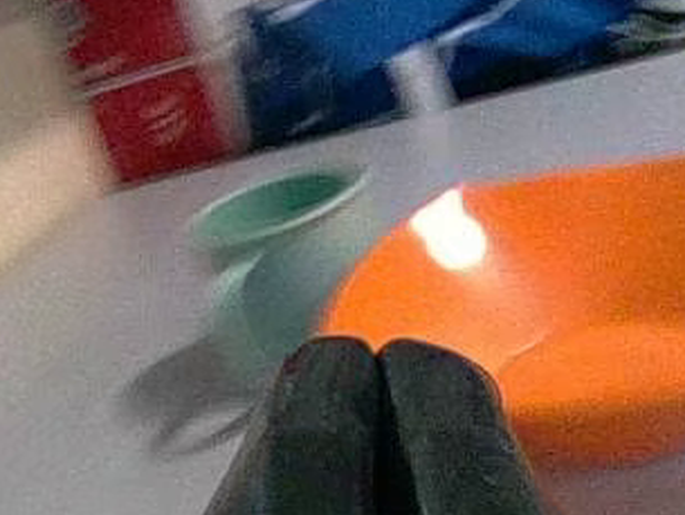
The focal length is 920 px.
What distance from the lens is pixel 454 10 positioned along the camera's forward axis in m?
0.822

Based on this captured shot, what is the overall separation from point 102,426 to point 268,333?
0.109 metres

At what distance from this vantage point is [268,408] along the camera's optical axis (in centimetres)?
8.2

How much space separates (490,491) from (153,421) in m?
0.369

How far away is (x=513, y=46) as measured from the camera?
32.62 inches

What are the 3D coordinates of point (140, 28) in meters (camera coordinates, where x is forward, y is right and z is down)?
(0.892, -0.198, -0.223)

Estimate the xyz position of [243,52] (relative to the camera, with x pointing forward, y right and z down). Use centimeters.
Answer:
(92.5, -10.0, -20.5)

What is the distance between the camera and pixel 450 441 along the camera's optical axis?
2.89 inches

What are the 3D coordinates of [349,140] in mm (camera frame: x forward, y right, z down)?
(816, 5, -103)

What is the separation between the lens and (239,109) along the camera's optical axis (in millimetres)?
922

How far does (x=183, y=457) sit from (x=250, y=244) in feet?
0.313

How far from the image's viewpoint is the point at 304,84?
87.9cm

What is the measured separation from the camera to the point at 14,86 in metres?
0.837

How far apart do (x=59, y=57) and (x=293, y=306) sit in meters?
0.634

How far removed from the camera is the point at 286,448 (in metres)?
0.072

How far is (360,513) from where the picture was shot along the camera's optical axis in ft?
0.221
